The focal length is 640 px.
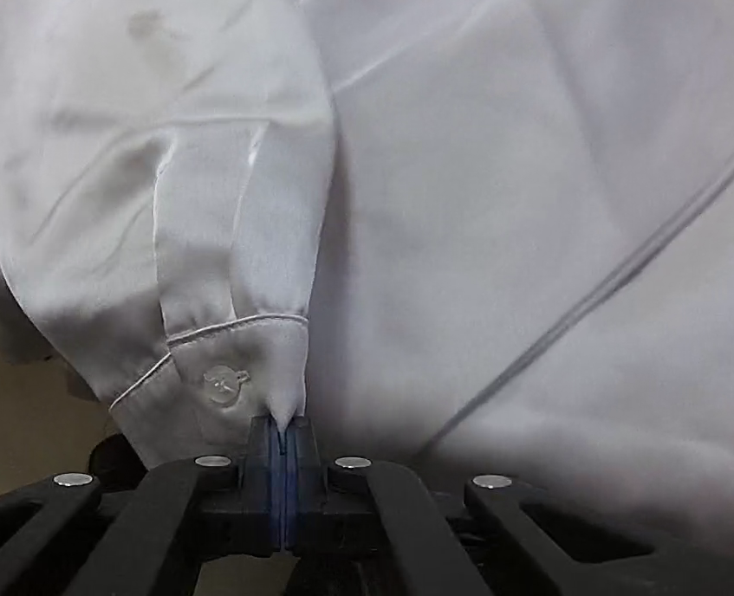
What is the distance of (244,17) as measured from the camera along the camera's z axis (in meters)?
0.243

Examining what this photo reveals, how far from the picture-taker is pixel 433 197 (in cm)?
21.2

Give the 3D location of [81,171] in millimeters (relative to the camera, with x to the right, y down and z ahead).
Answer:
(-108, -49, 227)

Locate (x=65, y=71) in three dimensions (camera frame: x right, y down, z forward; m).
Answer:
(-0.134, -0.103, 0.257)

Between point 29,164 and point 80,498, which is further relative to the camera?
point 29,164

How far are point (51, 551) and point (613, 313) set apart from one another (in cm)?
17.0

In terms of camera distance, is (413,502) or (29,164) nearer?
(413,502)

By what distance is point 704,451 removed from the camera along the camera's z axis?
16.9 centimetres

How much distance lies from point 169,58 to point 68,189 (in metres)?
0.069

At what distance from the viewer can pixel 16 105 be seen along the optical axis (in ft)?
0.839

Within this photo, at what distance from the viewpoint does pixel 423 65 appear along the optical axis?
230 millimetres

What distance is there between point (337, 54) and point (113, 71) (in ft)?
0.321

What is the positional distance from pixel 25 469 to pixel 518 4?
0.990 m

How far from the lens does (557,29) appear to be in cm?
22.7

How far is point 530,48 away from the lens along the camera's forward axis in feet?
0.741

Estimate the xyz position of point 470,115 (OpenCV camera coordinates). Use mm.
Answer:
(38, -64, 220)

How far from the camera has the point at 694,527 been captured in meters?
0.167

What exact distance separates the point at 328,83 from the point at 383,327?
9.6 cm

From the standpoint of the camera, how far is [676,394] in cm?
17.7

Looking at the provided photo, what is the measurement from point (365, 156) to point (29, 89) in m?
0.165

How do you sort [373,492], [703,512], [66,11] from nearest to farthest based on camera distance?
1. [373,492]
2. [703,512]
3. [66,11]

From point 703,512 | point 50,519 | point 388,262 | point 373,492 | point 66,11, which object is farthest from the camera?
point 66,11
